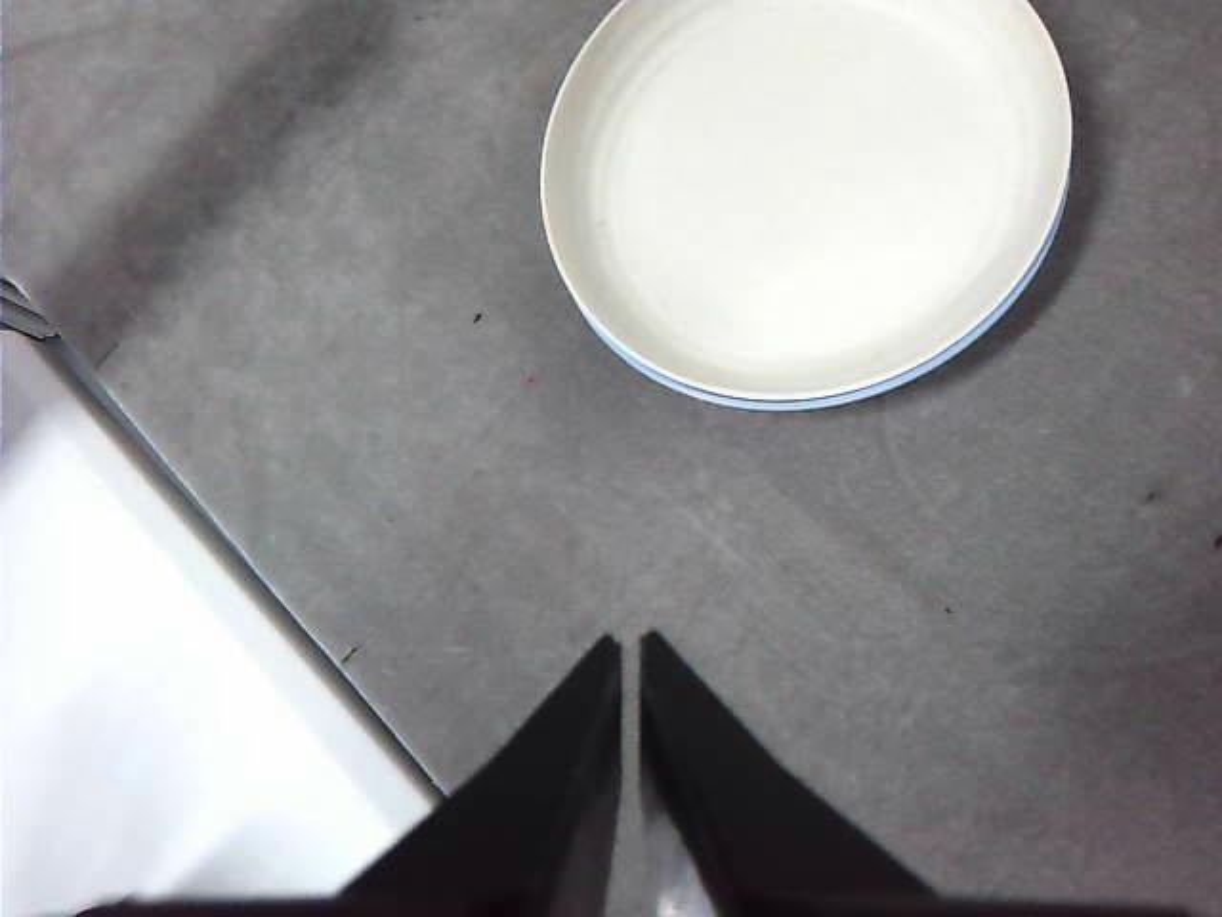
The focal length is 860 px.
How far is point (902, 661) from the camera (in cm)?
30.4
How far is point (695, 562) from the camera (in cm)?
33.4
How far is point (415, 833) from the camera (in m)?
0.075
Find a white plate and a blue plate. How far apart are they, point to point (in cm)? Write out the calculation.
White plate: at (806, 188), depth ≈ 35.7 cm
Blue plate: at (791, 405), depth ≈ 32.1 cm
Gap in the image plane ≈ 9.3 cm
Depth gap = 35.7 - 32.1 = 3.6 cm
Distance = sqrt(gap in the image plane^2 + depth gap^2) = sqrt(9.3^2 + 3.6^2) = 10.0 cm
